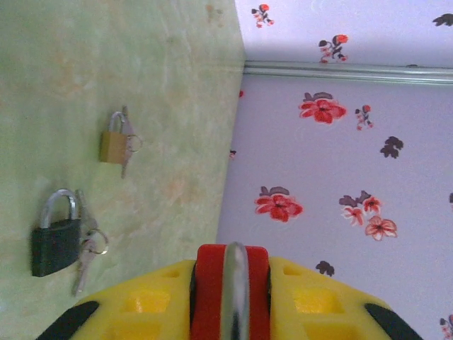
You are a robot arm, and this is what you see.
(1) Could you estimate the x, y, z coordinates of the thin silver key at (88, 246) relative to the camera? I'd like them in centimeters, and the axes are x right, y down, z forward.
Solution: -10.6, 5.9, 21.2
